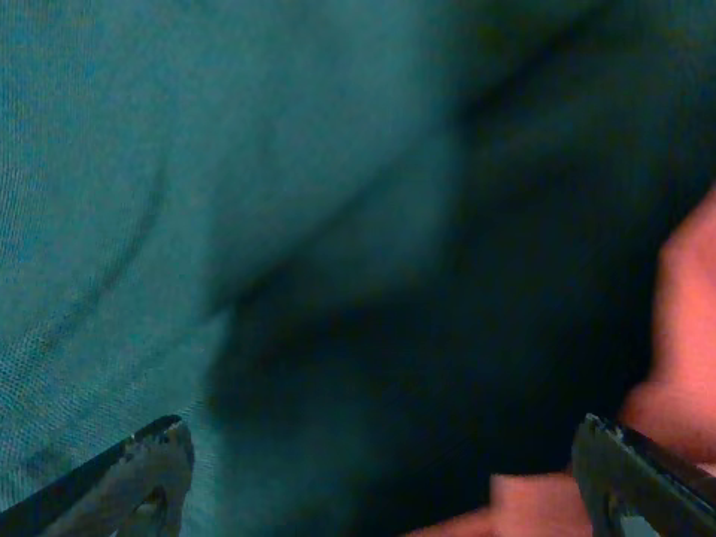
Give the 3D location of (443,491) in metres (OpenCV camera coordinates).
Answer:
(0.022, 0.056, 0.120)

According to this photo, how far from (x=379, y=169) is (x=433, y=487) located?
82 mm

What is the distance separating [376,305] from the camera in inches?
4.91

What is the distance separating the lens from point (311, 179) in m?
0.125

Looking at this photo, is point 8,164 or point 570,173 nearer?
point 8,164

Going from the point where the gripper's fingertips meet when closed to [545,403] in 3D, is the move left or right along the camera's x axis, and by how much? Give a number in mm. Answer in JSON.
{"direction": "right", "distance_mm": 44}

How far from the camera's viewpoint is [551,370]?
124mm

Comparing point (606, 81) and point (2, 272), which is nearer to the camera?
point (2, 272)

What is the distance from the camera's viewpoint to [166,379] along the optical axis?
0.393 feet

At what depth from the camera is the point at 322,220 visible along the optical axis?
0.126 m

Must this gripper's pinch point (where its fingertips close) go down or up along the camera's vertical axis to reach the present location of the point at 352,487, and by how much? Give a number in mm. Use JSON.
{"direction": "down", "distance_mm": 20}

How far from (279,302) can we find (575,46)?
0.108 m

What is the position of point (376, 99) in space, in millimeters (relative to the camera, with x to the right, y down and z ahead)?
(5, -44, 127)

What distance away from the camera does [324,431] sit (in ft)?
0.398

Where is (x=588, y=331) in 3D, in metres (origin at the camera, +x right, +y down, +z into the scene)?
(0.061, 0.017, 0.125)

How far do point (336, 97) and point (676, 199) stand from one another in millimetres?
98

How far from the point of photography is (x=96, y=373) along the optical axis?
0.114 metres

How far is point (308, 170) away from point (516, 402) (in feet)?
0.263

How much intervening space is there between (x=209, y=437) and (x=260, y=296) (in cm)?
3.6

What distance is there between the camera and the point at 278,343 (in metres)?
0.123

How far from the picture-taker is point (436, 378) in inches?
4.84

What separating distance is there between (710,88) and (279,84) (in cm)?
12.1

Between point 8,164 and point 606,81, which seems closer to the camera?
point 8,164

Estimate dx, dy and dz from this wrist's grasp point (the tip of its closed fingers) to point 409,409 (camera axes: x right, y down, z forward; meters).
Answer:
(0.009, 0.002, 0.027)

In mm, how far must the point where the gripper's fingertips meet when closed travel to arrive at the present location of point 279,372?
37
